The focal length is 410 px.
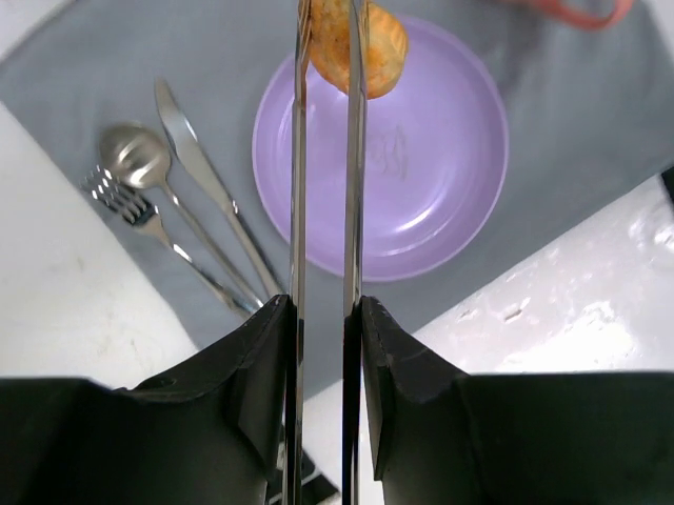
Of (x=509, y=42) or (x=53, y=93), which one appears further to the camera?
(x=509, y=42)

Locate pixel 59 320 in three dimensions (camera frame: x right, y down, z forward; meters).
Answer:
(-0.244, 0.054, 0.354)

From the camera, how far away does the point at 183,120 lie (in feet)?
1.058

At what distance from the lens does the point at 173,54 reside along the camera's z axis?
1.021ft

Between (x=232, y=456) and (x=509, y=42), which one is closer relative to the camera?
(x=232, y=456)

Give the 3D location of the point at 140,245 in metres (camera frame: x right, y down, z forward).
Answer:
(-0.166, -0.011, 0.342)

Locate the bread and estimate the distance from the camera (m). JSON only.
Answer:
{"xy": [374, 53], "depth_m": 0.195}

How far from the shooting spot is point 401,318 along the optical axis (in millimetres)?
372

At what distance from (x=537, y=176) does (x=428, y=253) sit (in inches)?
4.62

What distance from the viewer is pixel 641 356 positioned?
402 millimetres

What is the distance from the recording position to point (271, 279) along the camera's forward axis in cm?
35.7

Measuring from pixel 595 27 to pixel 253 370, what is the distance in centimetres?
39.1

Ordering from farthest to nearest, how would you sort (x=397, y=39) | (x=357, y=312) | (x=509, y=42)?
(x=509, y=42) > (x=397, y=39) > (x=357, y=312)

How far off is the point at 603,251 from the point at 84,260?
45.9cm

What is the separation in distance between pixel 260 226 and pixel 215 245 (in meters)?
0.041

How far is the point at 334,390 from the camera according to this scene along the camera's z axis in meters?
0.386

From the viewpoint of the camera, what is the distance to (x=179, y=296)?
0.353 metres

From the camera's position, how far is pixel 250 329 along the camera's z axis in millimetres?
107
